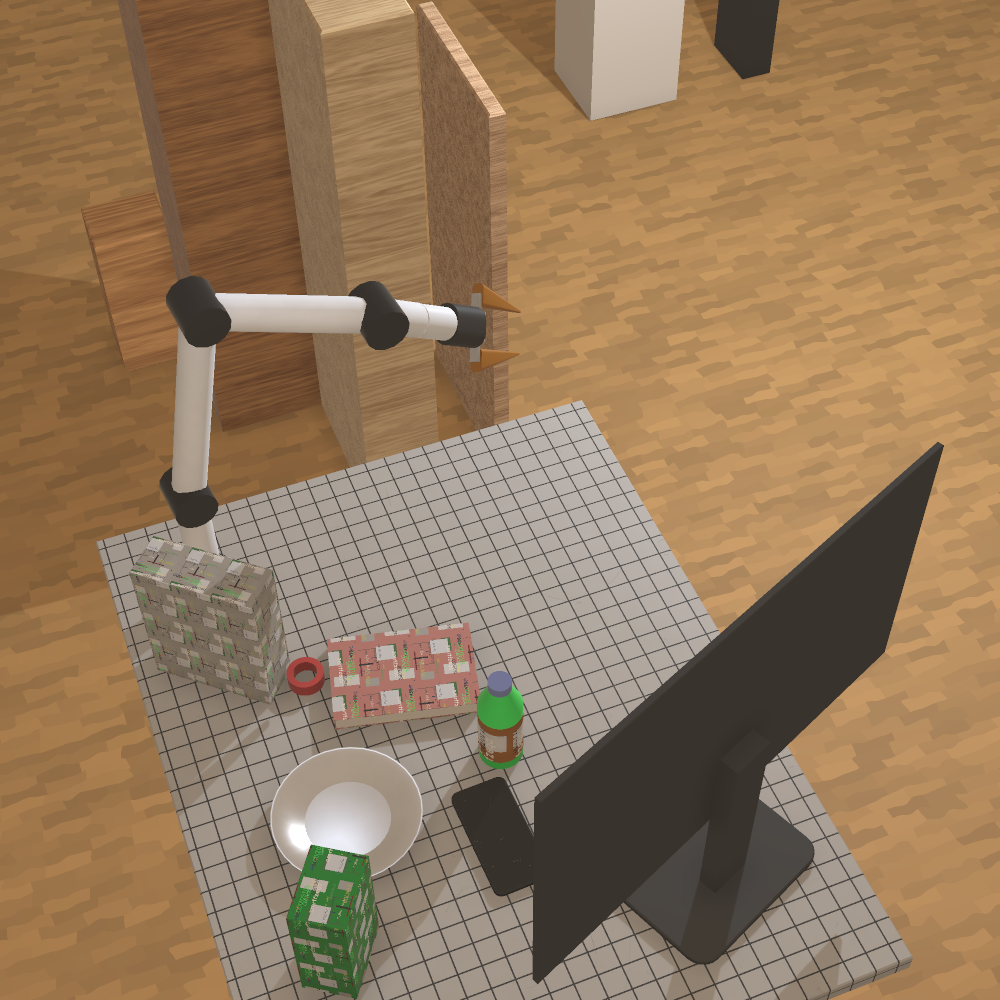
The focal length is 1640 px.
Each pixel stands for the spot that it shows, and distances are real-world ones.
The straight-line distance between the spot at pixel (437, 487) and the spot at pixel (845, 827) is 1.13 meters.
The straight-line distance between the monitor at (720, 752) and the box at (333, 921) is 0.45 meters.
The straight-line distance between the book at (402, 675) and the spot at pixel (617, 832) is 0.56 meters.
